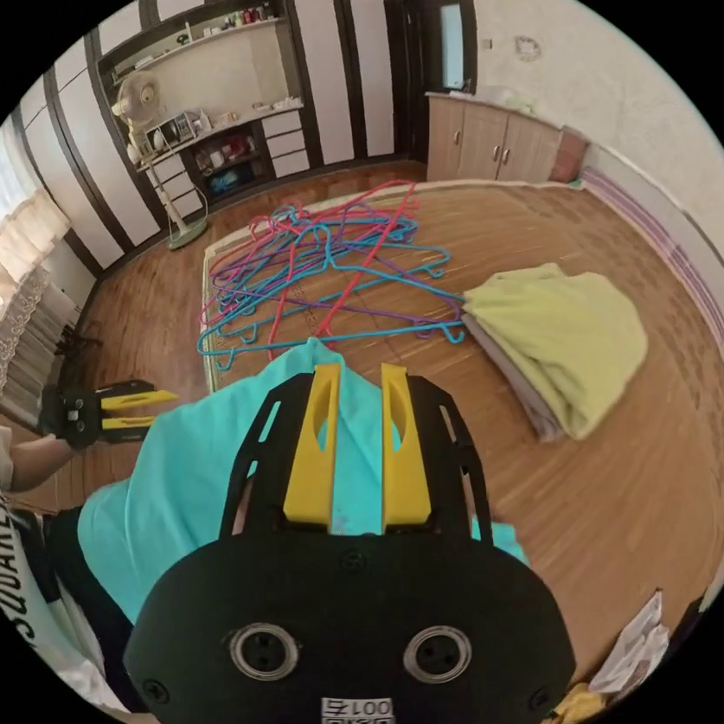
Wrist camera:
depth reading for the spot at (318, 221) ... 470 millimetres
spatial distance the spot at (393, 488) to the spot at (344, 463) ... 198 millimetres
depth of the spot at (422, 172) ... 2130 millimetres
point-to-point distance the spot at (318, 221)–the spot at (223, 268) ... 234 millimetres
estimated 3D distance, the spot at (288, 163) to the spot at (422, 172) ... 1405 millimetres
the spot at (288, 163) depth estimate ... 1916 millimetres
